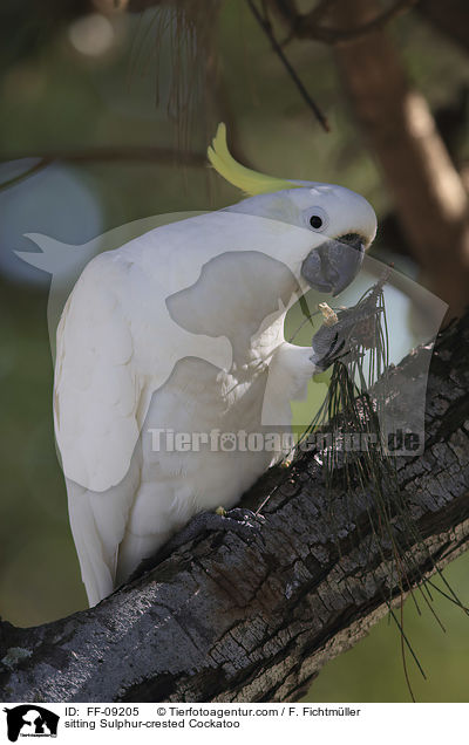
range to the white cockatoo seen at (x=191, y=360) (mm)	828
the surface at (x=34, y=239) z-depth (mm)	970
point-to-point distance the white cockatoo seen at (x=191, y=360)–the surface at (x=34, y=239) (mm)	241
Distance (the surface at (x=224, y=401), the surface at (x=231, y=415)) (mm)	19
measured depth of the surface at (x=224, y=401) (mm)	853
the surface at (x=194, y=561) z-depth (mm)	768
range to the surface at (x=231, y=415) (mm)	866
